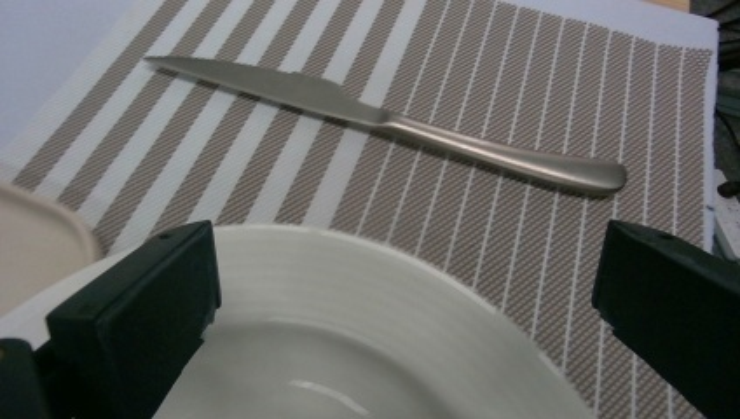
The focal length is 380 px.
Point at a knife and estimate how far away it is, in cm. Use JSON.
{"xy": [384, 117], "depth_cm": 17.3}
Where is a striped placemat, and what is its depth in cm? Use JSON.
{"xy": [489, 96], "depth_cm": 18.6}
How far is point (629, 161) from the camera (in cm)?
17.5
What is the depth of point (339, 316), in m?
0.114
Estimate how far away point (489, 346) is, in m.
0.109
